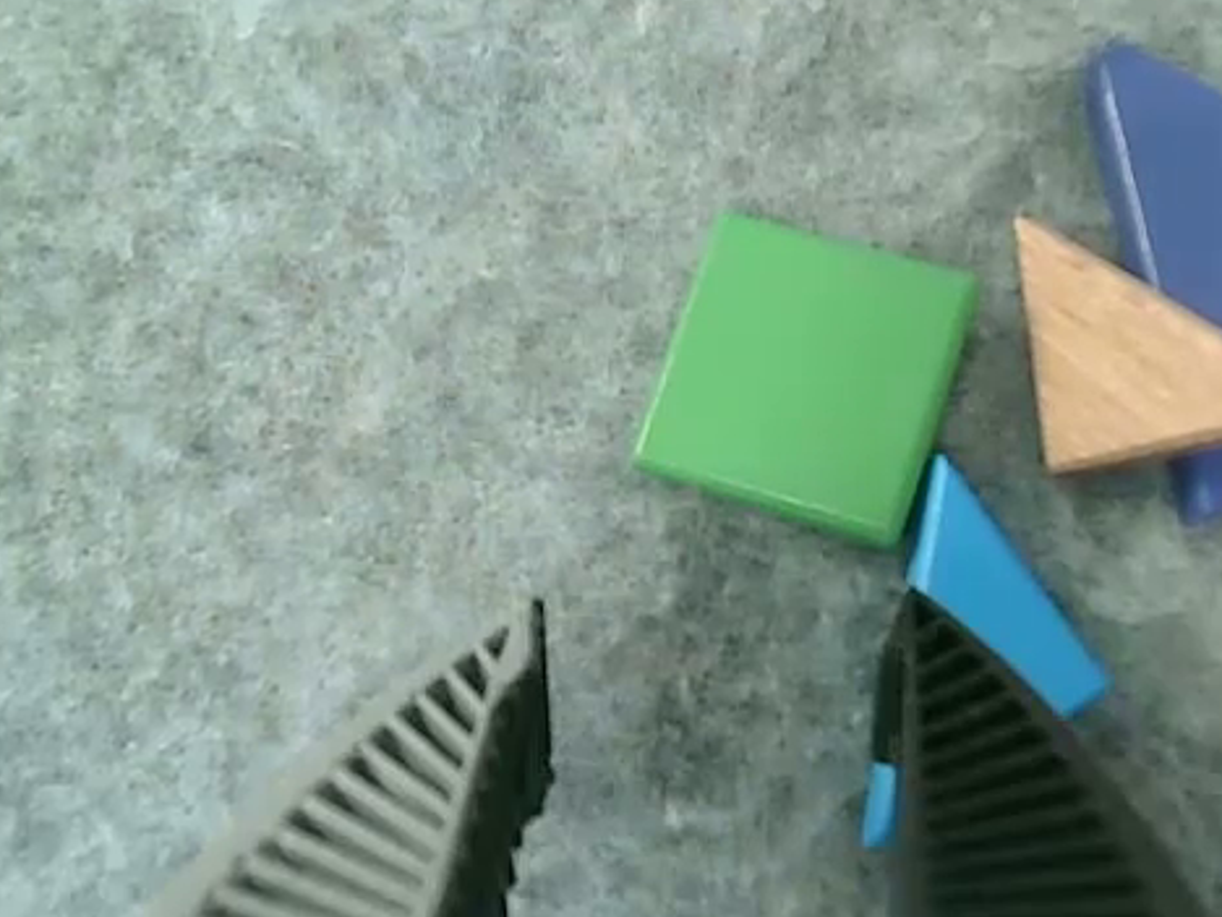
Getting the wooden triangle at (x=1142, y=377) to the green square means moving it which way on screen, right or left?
left
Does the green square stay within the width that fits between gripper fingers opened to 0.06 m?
yes
